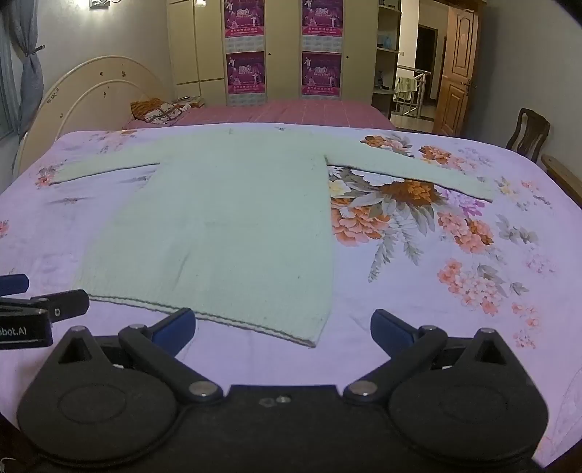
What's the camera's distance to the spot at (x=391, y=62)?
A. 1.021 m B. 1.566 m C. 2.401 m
C

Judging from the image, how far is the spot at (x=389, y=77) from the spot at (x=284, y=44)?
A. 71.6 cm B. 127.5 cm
B

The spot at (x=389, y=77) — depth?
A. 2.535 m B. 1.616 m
A

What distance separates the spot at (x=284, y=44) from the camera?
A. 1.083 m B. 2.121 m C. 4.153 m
B

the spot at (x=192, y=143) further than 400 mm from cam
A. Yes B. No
A

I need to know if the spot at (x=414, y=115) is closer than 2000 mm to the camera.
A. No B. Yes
A

